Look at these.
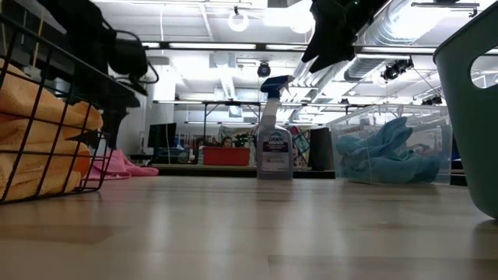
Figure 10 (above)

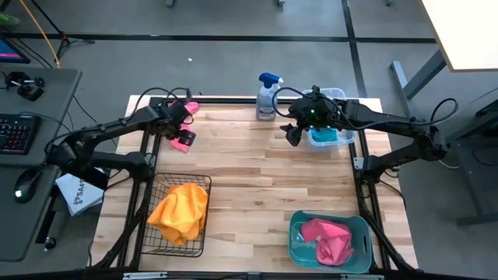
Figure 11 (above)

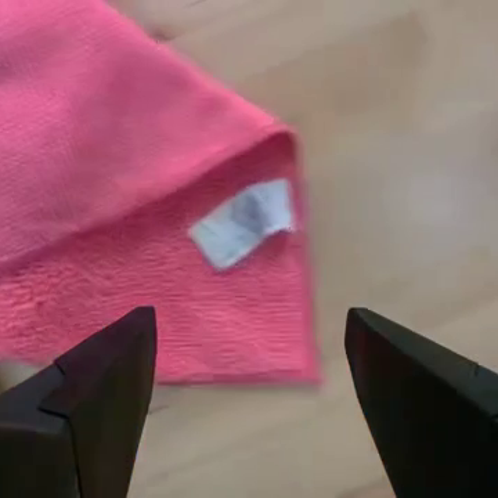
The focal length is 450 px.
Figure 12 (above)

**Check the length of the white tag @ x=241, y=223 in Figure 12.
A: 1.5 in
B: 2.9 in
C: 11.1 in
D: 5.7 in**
A

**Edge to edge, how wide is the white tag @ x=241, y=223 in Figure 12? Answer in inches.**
0.8 in

